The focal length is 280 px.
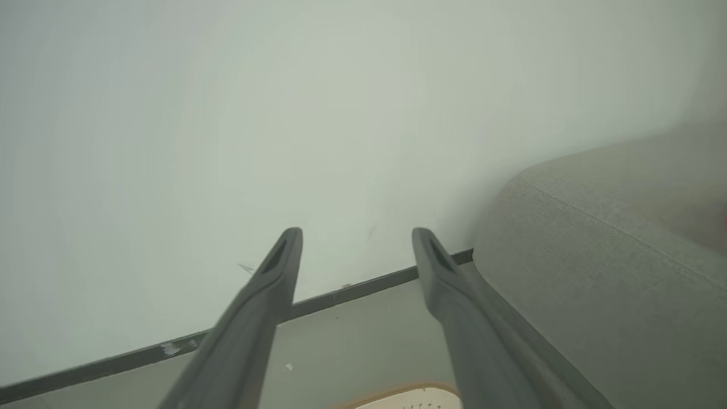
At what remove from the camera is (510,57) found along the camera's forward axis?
0.494m

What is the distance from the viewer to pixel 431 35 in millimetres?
430

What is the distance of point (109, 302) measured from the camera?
17.88 inches

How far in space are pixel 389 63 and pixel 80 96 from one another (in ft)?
1.349

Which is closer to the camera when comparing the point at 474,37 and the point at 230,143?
the point at 230,143

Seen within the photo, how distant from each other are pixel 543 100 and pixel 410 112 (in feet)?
1.028

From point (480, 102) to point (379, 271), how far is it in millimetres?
419

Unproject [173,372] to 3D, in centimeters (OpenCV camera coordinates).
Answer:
(-36.5, 34.3, 51.9)

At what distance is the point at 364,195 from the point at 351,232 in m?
0.086

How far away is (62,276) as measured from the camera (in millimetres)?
407

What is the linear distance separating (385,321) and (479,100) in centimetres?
49.2

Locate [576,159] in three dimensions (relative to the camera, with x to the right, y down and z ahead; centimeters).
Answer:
(39.0, -6.8, 49.1)

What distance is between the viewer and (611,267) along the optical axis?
1.108ft

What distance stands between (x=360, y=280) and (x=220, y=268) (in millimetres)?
297

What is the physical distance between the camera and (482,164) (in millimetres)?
597

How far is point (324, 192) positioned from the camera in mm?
499

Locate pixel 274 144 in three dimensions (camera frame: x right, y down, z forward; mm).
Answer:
(-135, -81, 429)

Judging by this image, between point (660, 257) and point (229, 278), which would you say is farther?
point (229, 278)

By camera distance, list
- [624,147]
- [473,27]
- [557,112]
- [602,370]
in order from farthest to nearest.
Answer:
[557,112], [624,147], [473,27], [602,370]

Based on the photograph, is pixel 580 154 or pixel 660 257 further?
pixel 580 154

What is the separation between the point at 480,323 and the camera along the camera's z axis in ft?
0.214

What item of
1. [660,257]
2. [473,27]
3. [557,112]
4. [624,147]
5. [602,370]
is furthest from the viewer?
[557,112]

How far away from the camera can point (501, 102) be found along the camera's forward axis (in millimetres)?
537
